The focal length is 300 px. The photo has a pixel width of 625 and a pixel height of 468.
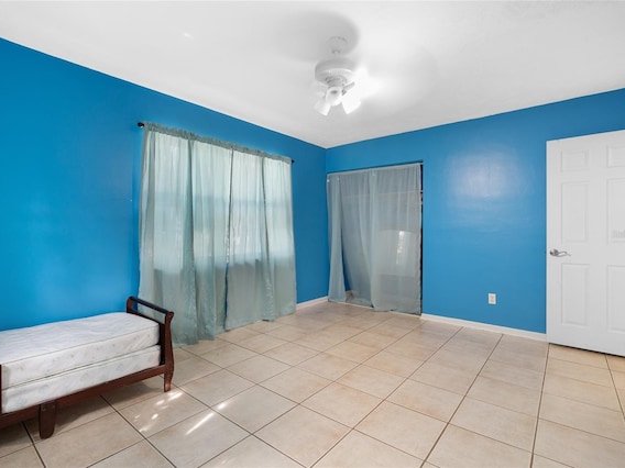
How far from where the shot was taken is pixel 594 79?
286cm

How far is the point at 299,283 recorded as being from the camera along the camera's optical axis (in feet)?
15.4

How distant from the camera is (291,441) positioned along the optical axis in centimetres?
175

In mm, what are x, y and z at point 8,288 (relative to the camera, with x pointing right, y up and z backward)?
(-2176, -389, -2085)

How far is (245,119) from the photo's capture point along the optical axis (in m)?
3.73

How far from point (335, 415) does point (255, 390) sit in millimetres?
644

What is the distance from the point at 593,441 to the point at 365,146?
3.95m

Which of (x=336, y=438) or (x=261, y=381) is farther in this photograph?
(x=261, y=381)

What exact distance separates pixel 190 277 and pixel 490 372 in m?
2.88

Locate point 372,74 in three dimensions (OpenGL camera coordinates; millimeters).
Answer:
(514, 1382, -2656)

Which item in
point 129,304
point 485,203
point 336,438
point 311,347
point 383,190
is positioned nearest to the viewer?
point 336,438

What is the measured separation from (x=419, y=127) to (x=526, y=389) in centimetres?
318

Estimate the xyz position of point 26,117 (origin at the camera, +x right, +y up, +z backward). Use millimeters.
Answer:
(-2125, 872, -2175)

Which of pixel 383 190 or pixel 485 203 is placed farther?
pixel 383 190

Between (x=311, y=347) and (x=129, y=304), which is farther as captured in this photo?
(x=311, y=347)

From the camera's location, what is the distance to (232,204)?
3.58 metres

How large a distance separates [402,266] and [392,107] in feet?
7.12

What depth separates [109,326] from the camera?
214 centimetres

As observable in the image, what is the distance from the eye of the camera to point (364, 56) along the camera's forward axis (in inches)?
93.7

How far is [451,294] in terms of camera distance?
13.1ft

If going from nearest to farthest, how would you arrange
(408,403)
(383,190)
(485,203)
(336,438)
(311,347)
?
(336,438)
(408,403)
(311,347)
(485,203)
(383,190)

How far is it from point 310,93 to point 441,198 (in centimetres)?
222

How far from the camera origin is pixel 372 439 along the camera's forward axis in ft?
5.80
